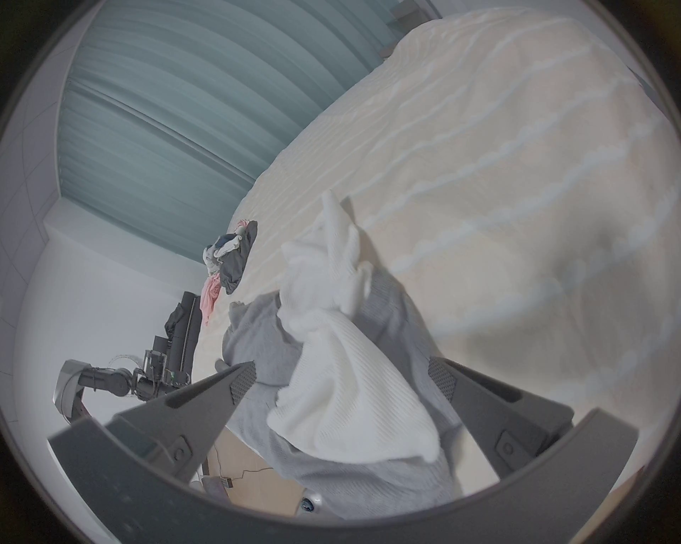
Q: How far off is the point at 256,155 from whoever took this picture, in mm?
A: 1253 millimeters
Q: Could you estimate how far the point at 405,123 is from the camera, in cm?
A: 25.8 centimeters
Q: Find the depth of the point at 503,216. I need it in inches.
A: 5.1 inches
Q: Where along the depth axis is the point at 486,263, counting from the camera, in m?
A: 0.131 meters
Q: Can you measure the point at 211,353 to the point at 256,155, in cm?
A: 143.4 centimeters
